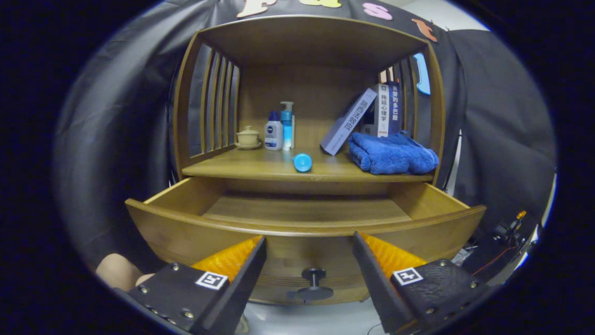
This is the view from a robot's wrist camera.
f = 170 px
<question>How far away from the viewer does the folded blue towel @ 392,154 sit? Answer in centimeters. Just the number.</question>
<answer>28.3</answer>
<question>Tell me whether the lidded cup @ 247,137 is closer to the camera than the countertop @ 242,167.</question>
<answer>No</answer>
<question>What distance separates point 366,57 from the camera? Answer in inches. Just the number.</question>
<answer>16.8</answer>
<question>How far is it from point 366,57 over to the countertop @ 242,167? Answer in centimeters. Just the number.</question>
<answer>54.6</answer>
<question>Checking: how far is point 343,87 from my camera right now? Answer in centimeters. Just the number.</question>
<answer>58.5</answer>
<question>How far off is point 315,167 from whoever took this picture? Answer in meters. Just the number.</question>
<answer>0.350</answer>
